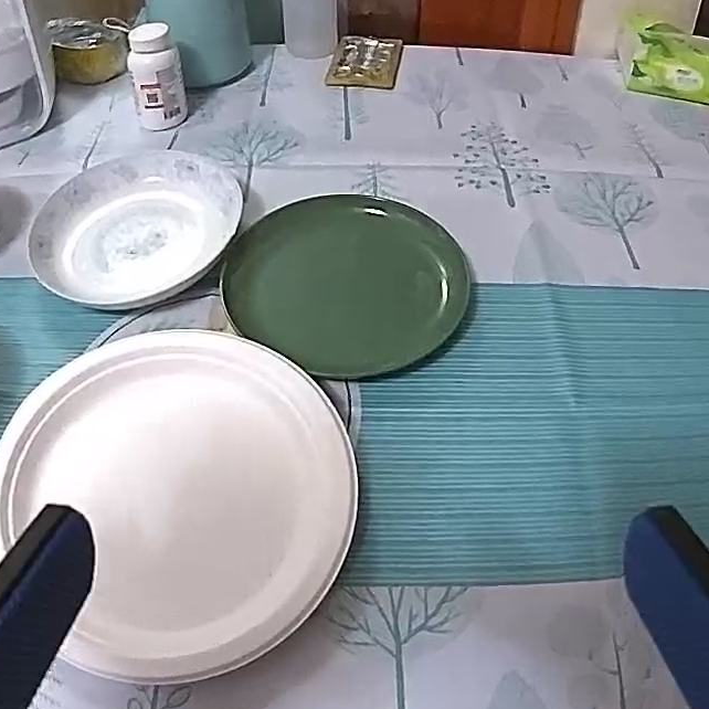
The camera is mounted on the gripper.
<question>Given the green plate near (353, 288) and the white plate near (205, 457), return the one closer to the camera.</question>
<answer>the white plate</answer>
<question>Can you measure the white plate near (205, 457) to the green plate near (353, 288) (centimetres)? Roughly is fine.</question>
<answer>about 16 cm</answer>
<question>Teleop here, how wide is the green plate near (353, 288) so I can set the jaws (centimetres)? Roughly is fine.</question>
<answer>about 18 cm</answer>
